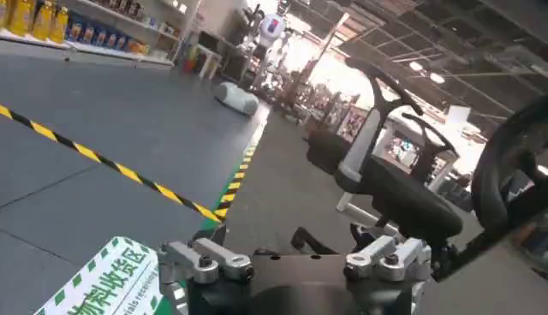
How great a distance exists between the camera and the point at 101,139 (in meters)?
1.347

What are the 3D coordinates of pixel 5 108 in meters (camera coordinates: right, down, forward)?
(-1.126, -0.227, 1.164)

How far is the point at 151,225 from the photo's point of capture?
3.191ft

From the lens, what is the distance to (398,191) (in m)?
0.733

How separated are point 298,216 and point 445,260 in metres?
1.011

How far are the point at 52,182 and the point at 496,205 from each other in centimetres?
123.6

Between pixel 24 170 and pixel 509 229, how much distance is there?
137.2 cm

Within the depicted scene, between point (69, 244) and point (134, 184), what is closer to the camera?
point (69, 244)

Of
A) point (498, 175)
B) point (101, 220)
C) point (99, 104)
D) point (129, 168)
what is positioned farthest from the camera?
point (99, 104)

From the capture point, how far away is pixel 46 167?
0.961 m

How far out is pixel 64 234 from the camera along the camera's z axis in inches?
29.70

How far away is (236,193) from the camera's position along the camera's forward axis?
156.8 cm

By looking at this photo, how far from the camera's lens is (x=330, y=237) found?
1681 mm

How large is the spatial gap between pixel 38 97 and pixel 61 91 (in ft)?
0.757

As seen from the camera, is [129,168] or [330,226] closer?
[129,168]

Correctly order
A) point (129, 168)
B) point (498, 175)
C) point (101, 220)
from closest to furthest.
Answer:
point (498, 175), point (101, 220), point (129, 168)

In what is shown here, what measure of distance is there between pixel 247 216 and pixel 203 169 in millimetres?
428

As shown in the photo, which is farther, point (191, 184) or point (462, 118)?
point (462, 118)

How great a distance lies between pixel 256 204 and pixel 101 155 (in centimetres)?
78.6

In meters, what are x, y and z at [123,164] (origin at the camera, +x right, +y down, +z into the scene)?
(-0.676, 0.007, 1.240)

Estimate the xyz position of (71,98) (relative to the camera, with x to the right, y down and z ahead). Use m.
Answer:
(-1.172, -0.366, 1.597)

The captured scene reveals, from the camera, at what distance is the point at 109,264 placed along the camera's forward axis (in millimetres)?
741

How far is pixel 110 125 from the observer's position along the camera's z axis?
5.056 feet
